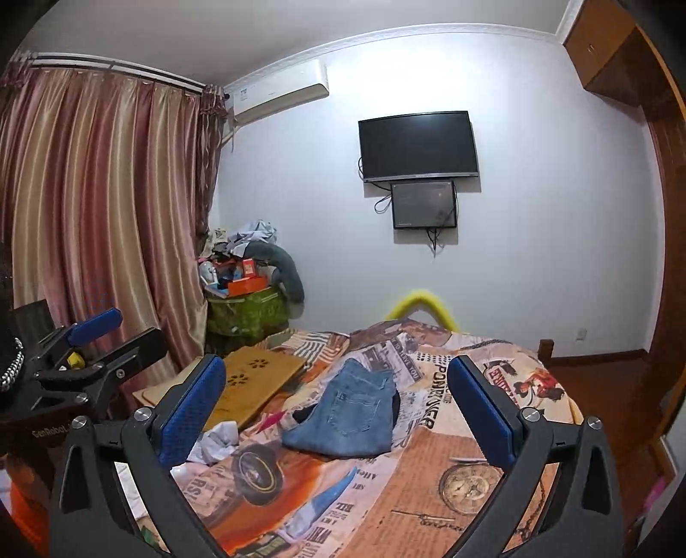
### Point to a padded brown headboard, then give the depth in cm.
Not visible

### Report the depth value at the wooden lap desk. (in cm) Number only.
84.5

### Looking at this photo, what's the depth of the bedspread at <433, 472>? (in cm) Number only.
36.9

